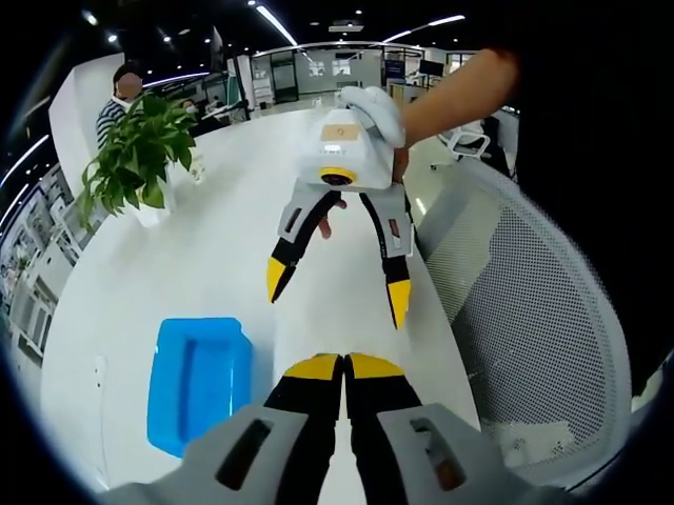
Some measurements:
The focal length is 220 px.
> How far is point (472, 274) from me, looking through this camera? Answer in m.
0.263m
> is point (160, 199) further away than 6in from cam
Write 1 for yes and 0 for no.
1
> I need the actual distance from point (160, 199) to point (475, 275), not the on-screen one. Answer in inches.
24.2in
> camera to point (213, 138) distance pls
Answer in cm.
106.5cm
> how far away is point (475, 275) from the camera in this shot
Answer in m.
0.256m
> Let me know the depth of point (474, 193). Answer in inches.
10.1in
